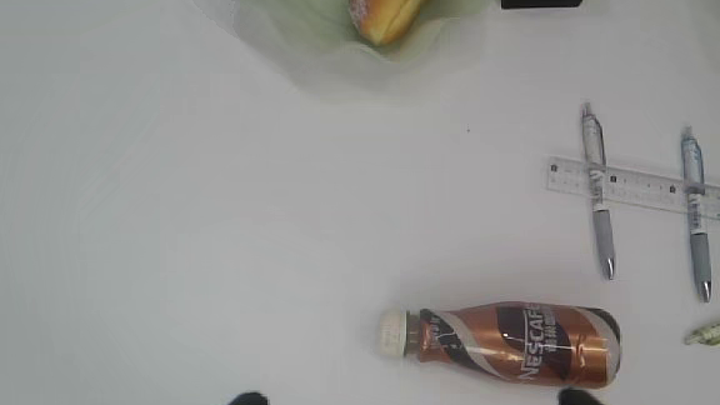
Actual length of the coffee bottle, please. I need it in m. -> 0.164
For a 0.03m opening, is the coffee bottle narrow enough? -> no
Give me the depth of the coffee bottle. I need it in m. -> 0.411
